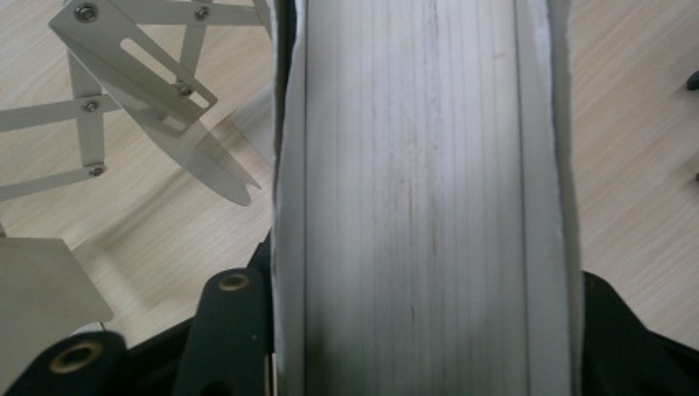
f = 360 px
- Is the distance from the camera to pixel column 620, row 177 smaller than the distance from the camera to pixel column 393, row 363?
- No.
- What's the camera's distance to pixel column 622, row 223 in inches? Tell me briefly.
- Pixel column 622, row 223 sits 11.0 inches from the camera.
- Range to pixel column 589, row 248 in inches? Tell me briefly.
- Pixel column 589, row 248 lies at roughly 10.9 inches from the camera.
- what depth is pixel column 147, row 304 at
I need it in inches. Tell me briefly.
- Looking through the camera, pixel column 147, row 304 is about 11.0 inches away.
